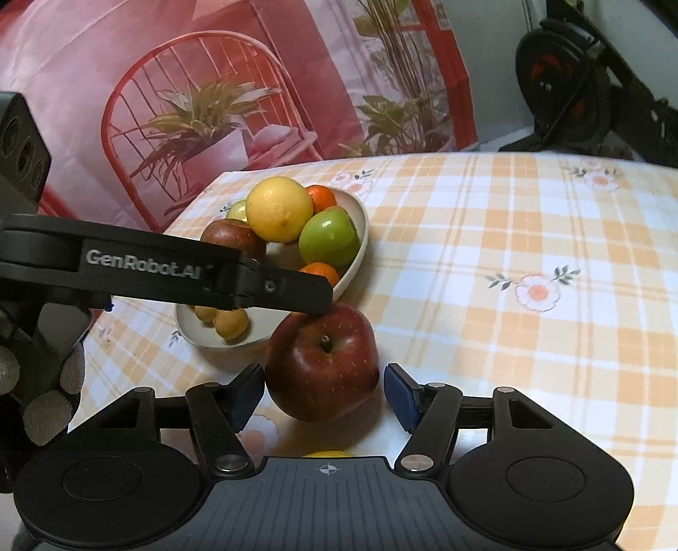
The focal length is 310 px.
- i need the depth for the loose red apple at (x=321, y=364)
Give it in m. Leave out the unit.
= 0.13
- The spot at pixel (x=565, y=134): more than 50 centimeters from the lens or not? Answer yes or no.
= yes
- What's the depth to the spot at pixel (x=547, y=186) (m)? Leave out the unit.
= 0.22
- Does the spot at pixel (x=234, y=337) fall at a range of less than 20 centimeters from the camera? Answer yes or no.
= no
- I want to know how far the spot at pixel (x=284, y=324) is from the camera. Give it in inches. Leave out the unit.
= 6
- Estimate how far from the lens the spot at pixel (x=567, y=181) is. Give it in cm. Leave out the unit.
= 22
